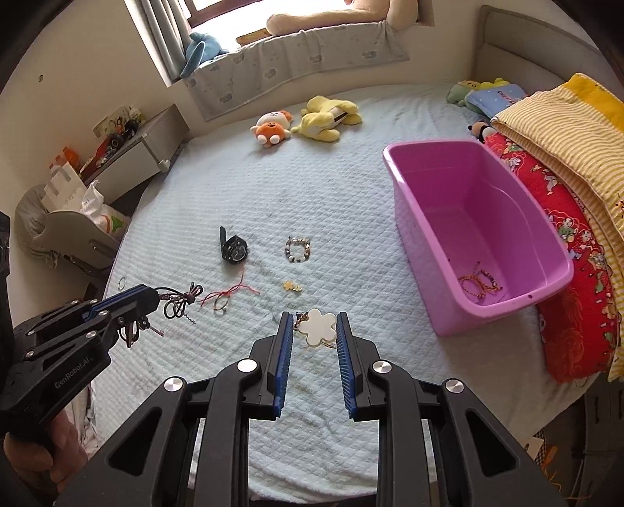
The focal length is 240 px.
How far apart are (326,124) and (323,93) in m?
0.527

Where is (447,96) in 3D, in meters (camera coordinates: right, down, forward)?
(0.661, -0.841, 0.821)

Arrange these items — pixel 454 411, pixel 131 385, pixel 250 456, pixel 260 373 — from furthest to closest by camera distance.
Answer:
1. pixel 131 385
2. pixel 250 456
3. pixel 260 373
4. pixel 454 411

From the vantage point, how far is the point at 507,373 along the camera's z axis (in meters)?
0.301

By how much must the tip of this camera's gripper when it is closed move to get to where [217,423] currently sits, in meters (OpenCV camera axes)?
(-0.027, 0.005, -0.080)

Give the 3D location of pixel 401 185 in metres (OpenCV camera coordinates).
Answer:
(0.137, -0.127, 0.341)

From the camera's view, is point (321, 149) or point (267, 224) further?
point (321, 149)

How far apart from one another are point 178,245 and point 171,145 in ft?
2.109

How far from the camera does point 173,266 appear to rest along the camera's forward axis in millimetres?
615

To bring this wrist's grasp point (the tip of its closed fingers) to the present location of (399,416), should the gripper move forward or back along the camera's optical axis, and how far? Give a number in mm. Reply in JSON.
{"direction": "back", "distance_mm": 76}

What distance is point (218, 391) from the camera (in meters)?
0.062

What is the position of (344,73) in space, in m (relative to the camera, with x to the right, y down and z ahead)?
(0.162, -0.997, 0.936)

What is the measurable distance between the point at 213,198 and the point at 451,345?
782 millimetres

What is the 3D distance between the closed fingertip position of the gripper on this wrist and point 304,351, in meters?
0.317

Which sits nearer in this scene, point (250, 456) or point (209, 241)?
point (250, 456)

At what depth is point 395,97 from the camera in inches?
35.06

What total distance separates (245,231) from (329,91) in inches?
37.95

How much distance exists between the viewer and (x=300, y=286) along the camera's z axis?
49.4cm

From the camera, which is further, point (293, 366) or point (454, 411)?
point (293, 366)

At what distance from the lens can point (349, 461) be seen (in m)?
0.297

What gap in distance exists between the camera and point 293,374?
0.403 m

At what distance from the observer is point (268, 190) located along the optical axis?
68.6cm

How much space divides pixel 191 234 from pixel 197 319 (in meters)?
0.291

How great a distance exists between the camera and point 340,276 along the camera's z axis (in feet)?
1.604

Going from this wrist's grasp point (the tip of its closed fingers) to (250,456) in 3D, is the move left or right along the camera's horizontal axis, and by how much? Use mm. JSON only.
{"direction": "left", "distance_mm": 116}

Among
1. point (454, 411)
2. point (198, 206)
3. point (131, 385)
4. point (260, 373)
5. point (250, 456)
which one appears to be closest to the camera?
point (454, 411)

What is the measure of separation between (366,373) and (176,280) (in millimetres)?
647
